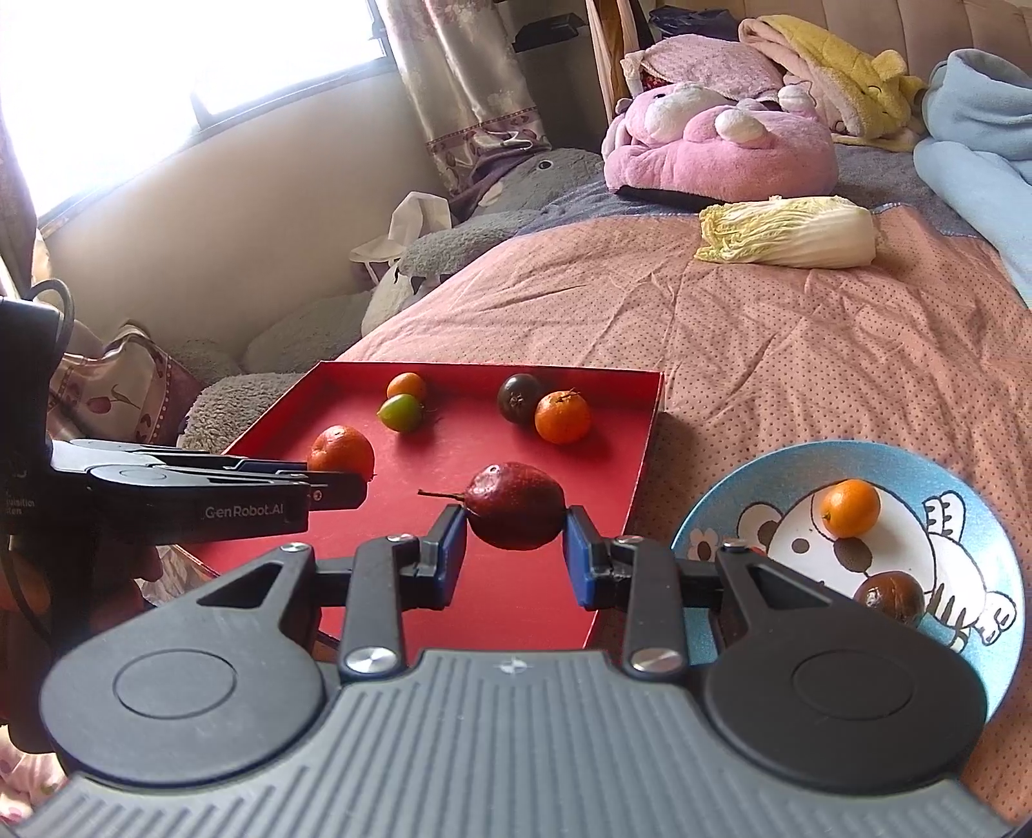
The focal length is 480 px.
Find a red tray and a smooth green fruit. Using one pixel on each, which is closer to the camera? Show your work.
Red tray: at (514, 601), depth ≈ 24.5 cm
Smooth green fruit: at (403, 411), depth ≈ 37.2 cm
Compare the depths: 24.5 < 37.2
Closer: red tray
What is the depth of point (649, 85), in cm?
107.7
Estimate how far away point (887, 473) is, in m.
0.222
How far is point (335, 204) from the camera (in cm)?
132.8
